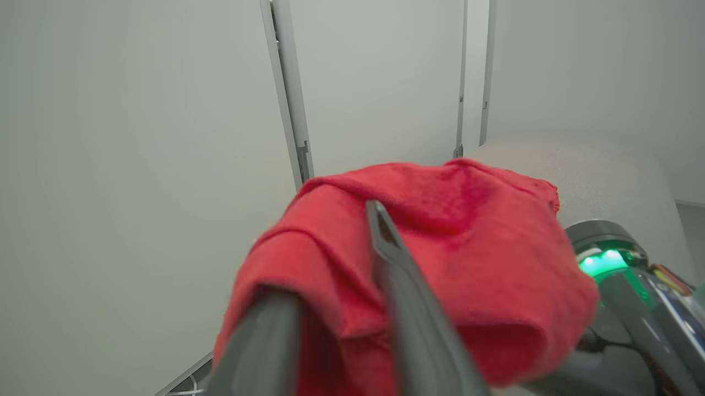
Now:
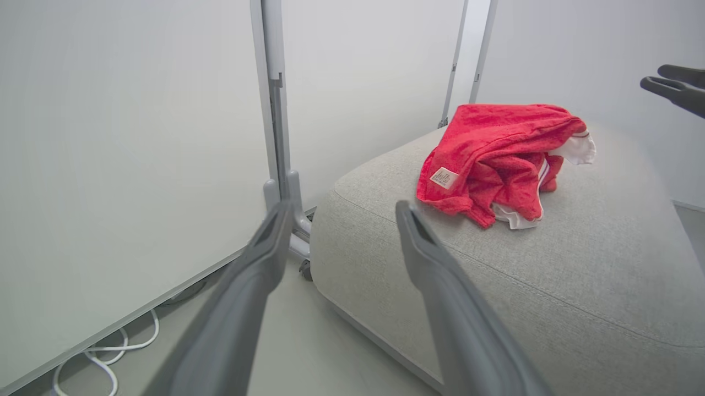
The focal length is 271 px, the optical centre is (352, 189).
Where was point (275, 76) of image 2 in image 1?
[301, 144]
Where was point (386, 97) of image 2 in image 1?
[399, 139]
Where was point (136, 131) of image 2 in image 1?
[198, 209]
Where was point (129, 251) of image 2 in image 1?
[196, 306]
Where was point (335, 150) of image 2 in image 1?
hidden
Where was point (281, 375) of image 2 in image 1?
out of view
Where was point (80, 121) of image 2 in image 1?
[158, 209]
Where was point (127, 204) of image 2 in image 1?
[194, 268]
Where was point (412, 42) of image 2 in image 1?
[417, 86]
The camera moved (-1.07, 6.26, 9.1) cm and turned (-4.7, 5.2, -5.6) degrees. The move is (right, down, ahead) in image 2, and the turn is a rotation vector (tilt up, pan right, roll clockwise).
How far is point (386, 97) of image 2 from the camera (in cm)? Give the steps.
Match in image 1: (399, 139)
Lens distortion: small
Corrected for the turn = (399, 139) rotated by (4.7, -5.2, 5.6) degrees = (380, 120)
Shift in y = 120 - 97 = 23 px
Pixels from centre = 120 - 189 = -69 px
Depth = (focal length * move down - pixels from centre * move ahead) / shift = (271 * 6.26 - (-69) * 9.1) / 23 = (1696.46 - (-627.9)) / 23 = 2324.36 / 23 = 101.1 cm
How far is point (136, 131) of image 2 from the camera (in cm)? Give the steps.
Match in image 1: (198, 209)
Lens distortion: too large to triangulate
Depth: about 44.8 cm
